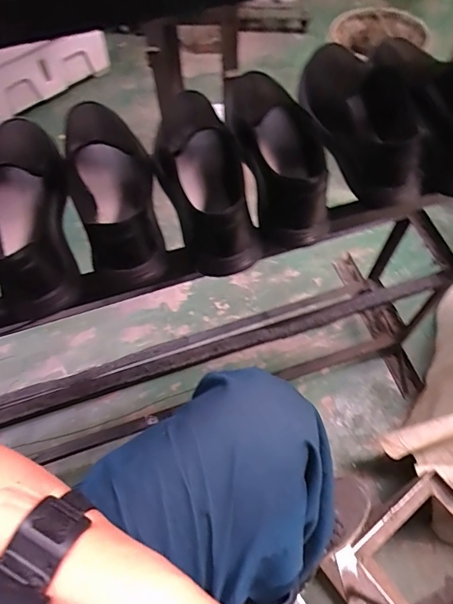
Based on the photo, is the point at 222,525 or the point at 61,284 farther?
the point at 61,284

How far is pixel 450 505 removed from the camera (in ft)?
2.461

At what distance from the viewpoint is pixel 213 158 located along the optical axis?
1.810 ft

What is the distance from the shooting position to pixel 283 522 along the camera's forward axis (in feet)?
1.122

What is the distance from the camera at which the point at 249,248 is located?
46.9cm

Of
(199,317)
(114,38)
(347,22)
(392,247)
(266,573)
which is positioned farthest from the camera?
(114,38)

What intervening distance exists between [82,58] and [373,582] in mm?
1950

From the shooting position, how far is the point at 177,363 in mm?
748

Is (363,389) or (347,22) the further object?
(347,22)

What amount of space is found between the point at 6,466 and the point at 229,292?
1.025 metres

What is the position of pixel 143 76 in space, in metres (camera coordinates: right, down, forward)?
(-0.326, -0.890, 1.656)

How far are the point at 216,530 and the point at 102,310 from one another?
3.169 ft

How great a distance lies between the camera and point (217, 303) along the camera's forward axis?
1.276 metres

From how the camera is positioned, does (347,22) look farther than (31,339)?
Yes

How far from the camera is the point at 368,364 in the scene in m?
1.132

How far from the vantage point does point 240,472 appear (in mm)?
325

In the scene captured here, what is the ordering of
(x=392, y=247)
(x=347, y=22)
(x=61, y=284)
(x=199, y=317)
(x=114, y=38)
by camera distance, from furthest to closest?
(x=114, y=38) > (x=347, y=22) > (x=199, y=317) > (x=392, y=247) > (x=61, y=284)

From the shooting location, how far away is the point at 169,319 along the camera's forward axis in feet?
4.050

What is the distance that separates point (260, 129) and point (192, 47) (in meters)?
1.464

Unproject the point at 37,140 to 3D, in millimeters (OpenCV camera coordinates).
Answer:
(-261, -223, 580)

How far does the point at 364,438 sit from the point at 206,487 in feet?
2.822

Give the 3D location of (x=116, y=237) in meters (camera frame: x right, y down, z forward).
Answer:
(-0.114, -0.067, 0.436)

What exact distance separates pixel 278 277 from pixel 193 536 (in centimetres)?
102.5
